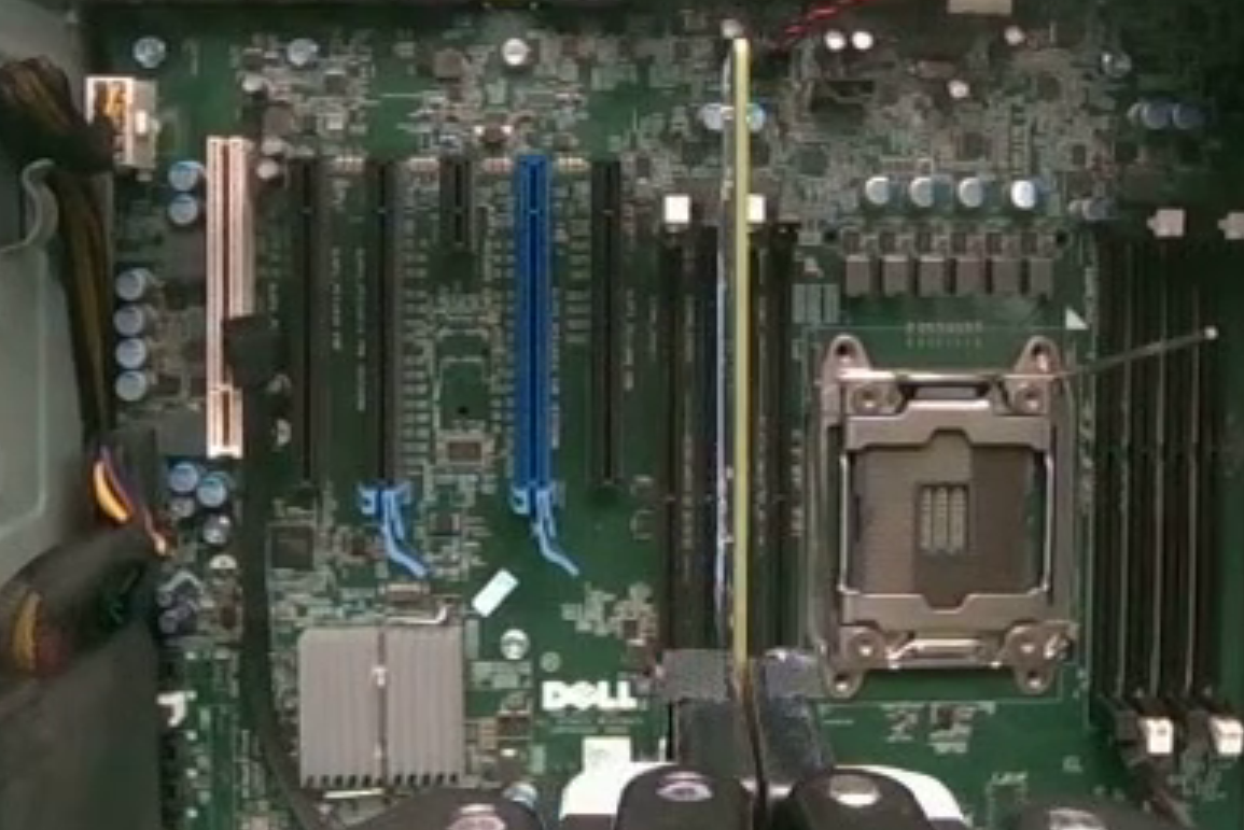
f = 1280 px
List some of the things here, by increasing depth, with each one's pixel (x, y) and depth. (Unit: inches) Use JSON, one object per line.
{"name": "black cable bundle", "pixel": [1148, 779], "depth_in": 13.7}
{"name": "silver CPU socket", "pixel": [941, 537], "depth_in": 14.2}

